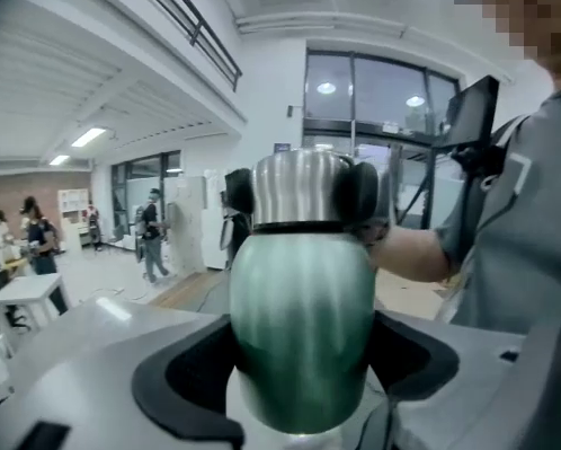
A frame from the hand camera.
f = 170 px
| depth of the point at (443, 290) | 1889 mm |
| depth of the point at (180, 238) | 3063 mm |
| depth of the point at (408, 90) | 2422 mm |
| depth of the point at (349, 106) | 2753 mm |
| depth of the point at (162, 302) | 1977 mm |
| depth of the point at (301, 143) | 2812 mm |
